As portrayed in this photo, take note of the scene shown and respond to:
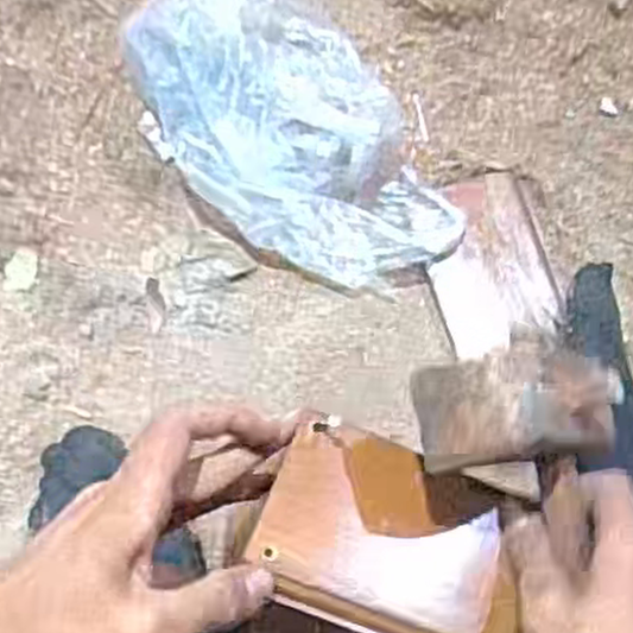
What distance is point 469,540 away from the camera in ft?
1.346

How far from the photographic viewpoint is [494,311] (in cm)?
64.0

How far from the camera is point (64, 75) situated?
0.713 m

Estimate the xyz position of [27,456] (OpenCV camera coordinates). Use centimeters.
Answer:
(-18.3, 9.4, 63.7)

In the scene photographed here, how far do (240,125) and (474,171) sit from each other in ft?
0.547

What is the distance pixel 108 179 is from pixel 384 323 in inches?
8.35

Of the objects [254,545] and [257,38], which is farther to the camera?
[257,38]

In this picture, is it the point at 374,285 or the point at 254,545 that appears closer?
the point at 254,545

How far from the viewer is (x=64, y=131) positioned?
2.316ft

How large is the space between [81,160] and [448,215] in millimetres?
253

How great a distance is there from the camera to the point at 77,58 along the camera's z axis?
71.4cm

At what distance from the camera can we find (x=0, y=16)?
72.2cm

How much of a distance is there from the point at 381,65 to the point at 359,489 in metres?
0.381

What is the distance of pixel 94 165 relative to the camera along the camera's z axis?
2.294ft

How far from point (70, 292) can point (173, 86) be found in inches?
5.98

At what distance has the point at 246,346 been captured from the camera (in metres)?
0.652

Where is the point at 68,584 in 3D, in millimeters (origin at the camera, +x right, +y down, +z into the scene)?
(-89, 98, 346)

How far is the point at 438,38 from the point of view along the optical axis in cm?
70.4

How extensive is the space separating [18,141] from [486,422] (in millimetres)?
460

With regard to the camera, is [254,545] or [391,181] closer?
[254,545]

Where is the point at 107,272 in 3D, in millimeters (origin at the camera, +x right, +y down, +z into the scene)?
(-136, -25, 675)
